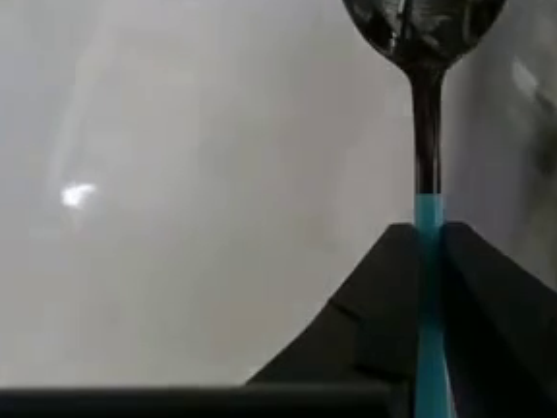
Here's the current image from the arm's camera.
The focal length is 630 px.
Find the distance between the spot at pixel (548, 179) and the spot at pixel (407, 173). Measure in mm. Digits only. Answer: 59
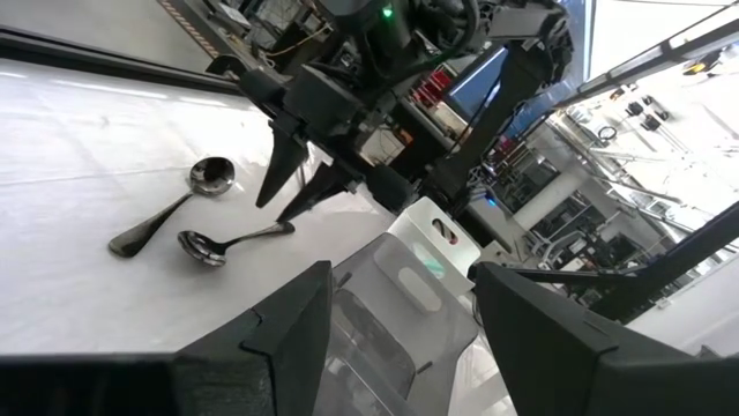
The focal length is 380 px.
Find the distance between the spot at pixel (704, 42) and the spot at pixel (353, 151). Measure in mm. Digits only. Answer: 3469
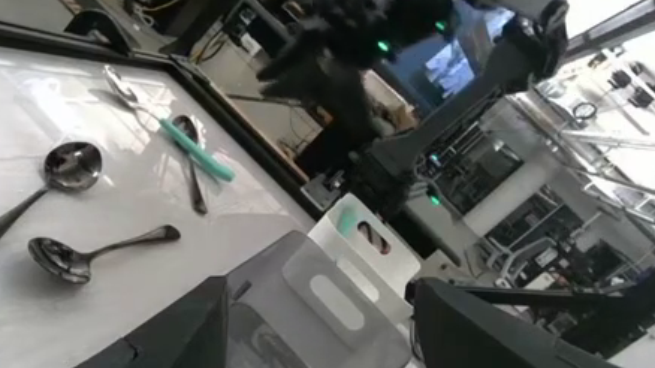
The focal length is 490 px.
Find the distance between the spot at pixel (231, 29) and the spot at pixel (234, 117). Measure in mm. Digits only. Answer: 475
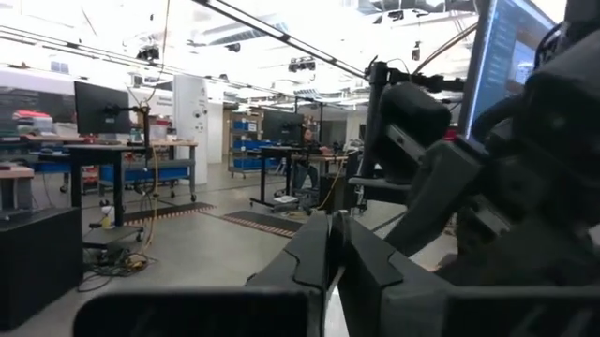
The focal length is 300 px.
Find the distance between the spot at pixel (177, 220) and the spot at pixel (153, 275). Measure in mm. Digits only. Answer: 1620
